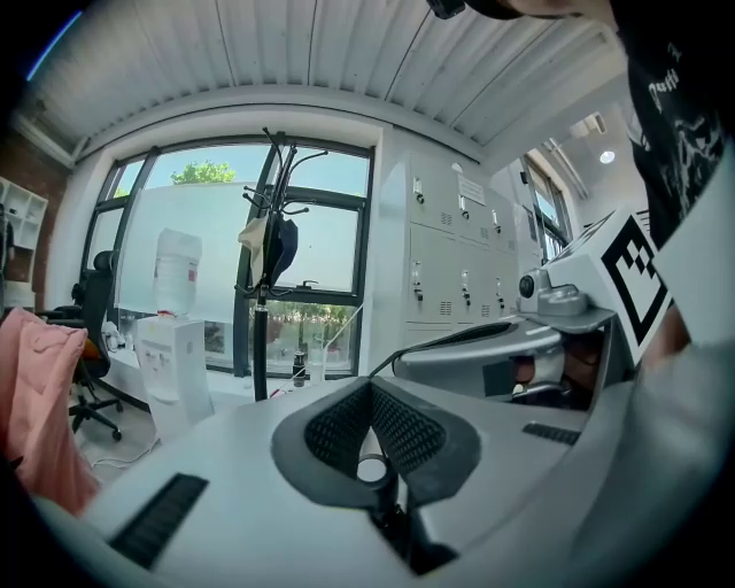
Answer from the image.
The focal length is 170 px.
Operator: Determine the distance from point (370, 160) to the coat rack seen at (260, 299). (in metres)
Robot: 1.605 m
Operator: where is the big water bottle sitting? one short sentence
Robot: it's on top of the white water dispenser.
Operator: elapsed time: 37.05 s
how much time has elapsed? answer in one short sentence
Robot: 37.05 seconds have elapsed.
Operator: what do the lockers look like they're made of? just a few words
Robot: painted metal
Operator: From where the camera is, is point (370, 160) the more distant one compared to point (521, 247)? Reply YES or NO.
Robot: YES
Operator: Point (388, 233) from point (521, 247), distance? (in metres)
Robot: 1.097 m
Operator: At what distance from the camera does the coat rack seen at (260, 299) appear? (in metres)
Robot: 0.557 m
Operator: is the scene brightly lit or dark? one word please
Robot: bright
